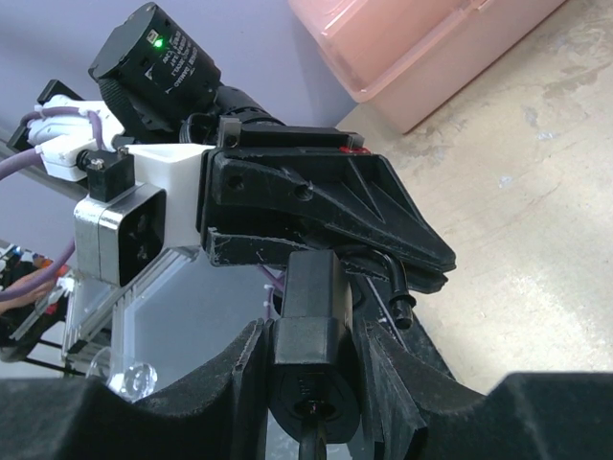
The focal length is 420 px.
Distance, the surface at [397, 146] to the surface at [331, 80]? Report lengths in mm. 206 mm
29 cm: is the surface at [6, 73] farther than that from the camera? Yep
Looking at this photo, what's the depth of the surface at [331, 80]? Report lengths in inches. 29.7 in
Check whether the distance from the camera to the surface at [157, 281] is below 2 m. Yep
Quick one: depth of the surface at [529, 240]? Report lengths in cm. 43.9 cm
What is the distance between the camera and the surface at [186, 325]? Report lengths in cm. 78.7 cm
